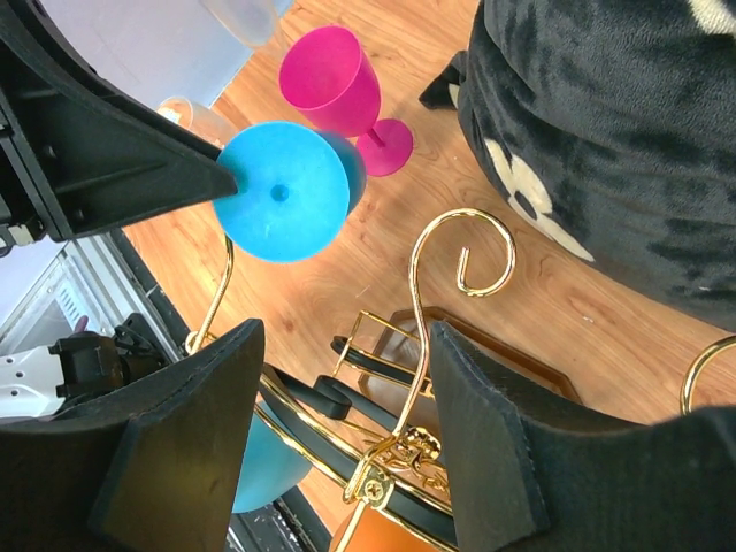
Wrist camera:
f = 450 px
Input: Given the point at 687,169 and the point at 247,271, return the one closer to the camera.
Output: the point at 687,169
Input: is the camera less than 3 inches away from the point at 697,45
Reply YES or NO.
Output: NO
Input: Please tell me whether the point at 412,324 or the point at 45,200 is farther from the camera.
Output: the point at 412,324
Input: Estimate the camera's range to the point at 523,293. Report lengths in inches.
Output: 17.8 inches
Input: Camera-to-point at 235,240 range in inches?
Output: 9.8 inches
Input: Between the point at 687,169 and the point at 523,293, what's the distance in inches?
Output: 10.1 inches
